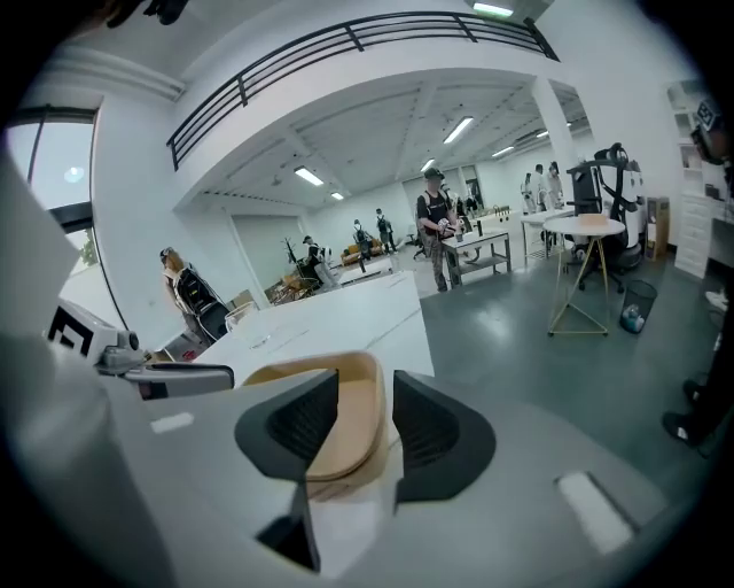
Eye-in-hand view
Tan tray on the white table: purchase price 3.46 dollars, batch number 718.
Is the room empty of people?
No, several people are there.
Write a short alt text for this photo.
A gripper reaches toward a tan tray on a white table in a large, bright room where several people are working.
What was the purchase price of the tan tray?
The tan tray's purchase price was 3.46 dollars.
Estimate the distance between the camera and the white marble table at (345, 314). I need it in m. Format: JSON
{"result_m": 0.40}
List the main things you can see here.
Gripper, tan tray, white tables, people, wire bin, office chair, railing, ceiling lights, window
